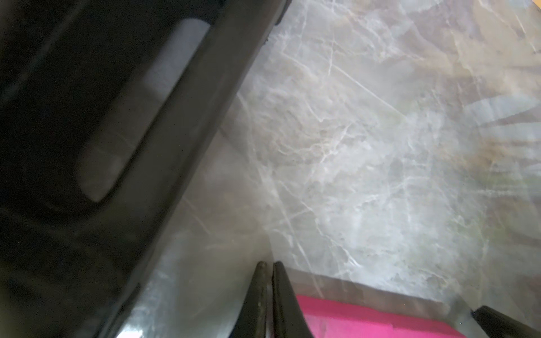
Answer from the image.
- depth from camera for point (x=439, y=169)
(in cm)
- 13.8 centimeters
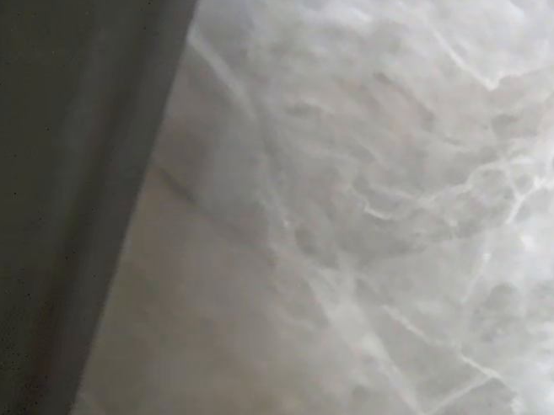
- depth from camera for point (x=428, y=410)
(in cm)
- 9.4 centimeters
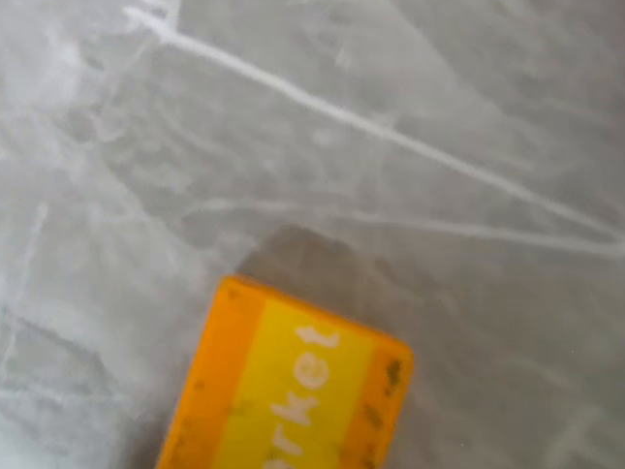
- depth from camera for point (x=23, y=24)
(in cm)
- 10.5 centimeters
